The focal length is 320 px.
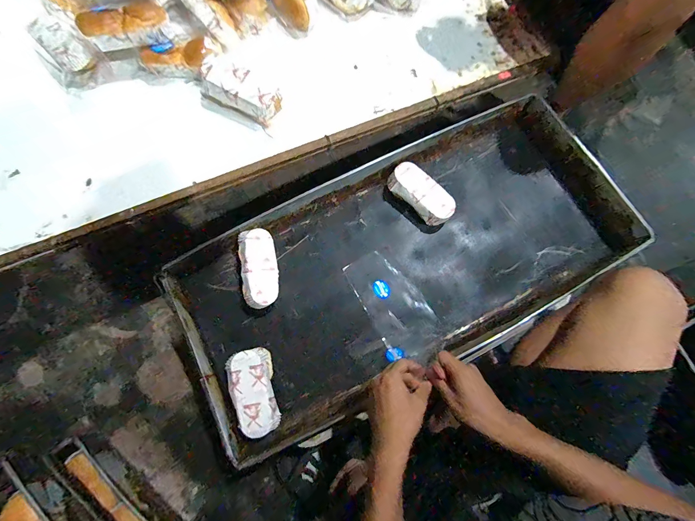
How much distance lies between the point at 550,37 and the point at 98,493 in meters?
1.263

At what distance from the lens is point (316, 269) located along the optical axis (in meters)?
0.632

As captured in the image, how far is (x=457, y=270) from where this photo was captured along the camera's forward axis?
2.077ft

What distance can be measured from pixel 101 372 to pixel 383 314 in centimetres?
66.0

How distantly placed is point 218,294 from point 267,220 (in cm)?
17.4

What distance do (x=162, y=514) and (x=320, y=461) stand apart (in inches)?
13.36

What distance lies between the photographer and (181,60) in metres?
0.565

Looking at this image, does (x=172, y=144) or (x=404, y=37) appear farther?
(x=404, y=37)

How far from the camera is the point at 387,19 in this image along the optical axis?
0.646 m

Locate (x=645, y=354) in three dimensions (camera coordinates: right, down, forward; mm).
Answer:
(411, 131, 443)

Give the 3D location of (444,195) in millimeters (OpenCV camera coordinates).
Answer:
(189, -126, 623)

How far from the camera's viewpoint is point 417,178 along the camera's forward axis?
2.047 ft

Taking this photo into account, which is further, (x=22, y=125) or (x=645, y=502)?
(x=22, y=125)

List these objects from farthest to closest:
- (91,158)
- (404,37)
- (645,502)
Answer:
(404,37) > (91,158) > (645,502)

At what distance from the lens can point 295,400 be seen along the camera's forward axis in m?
0.571

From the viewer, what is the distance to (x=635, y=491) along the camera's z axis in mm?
328

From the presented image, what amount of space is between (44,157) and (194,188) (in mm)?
288

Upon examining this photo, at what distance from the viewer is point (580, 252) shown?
2.072ft

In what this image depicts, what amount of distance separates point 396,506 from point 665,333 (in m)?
0.425

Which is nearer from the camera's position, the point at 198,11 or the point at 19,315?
the point at 198,11

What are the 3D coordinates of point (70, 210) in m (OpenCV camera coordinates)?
(-0.458, -0.083, 0.529)

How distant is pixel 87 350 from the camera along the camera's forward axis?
74.2 cm

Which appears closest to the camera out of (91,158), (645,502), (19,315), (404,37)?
(645,502)
